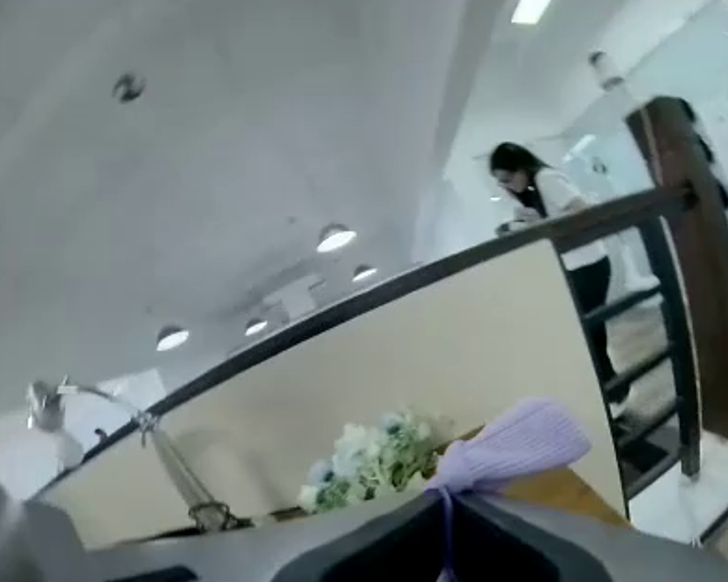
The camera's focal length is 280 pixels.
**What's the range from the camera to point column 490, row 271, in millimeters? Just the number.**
422

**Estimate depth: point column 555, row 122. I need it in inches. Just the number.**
113.3

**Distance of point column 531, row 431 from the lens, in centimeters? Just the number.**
8.7

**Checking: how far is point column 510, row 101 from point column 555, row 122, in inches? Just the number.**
24.6

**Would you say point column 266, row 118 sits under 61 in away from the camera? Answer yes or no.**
No.

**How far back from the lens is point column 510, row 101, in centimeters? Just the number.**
293.7

